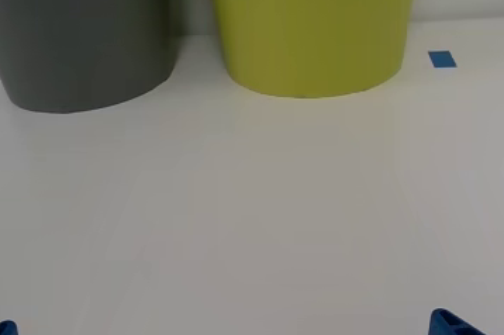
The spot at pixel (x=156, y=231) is zero inches above the table.
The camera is eight inches above the table.
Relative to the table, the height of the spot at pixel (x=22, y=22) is three inches.
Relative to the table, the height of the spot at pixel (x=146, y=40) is two inches.
